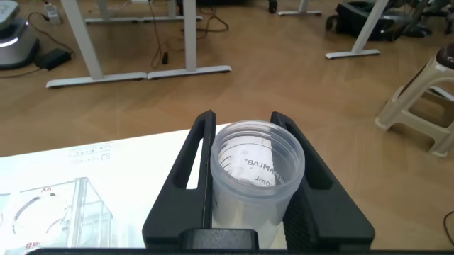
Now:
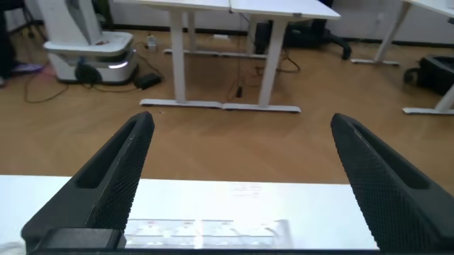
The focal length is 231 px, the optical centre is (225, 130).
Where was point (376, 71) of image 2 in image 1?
[301, 21]
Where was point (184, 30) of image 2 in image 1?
out of view
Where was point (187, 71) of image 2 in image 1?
[103, 43]
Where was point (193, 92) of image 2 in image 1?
[112, 65]
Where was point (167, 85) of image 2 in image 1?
[78, 61]
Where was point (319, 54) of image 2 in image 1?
[246, 10]
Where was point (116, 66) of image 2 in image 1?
[2, 45]
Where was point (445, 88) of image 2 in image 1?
[358, 31]
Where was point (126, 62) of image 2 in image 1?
[16, 39]
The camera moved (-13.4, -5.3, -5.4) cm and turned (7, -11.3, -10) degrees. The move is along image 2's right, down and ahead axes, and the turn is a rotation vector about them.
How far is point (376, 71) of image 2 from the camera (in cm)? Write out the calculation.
Match in image 1: (301, 21)
Lens distortion: small
With the camera's turn undone = (301, 21) rotated by (-7, 11.3, 10) degrees = (367, 64)
Shift in x = 367 - 376 = -9 px, too small to triangulate
Depth ≈ 243.2 cm
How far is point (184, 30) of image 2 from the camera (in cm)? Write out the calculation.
Match in image 1: out of view, so can't triangulate
Depth ≈ 297.5 cm
